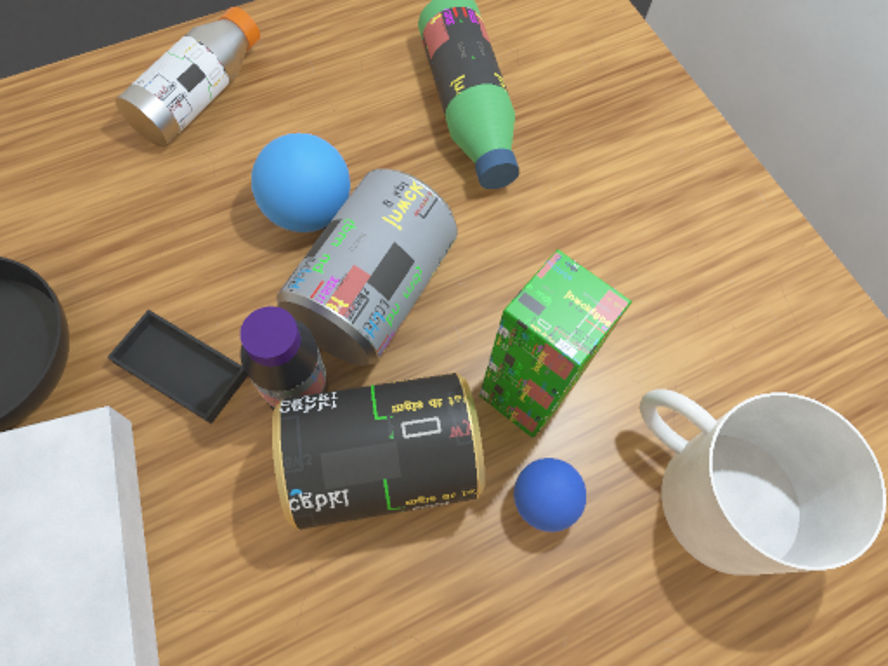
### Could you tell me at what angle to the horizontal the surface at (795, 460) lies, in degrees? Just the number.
88

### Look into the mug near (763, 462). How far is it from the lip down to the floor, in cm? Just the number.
7.8

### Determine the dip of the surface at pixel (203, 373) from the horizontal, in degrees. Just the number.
0

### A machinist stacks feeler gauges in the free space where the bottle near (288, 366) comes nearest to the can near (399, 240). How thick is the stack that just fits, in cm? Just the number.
0.7

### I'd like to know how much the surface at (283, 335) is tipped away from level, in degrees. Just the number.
1

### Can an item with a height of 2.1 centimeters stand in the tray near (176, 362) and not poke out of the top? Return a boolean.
false

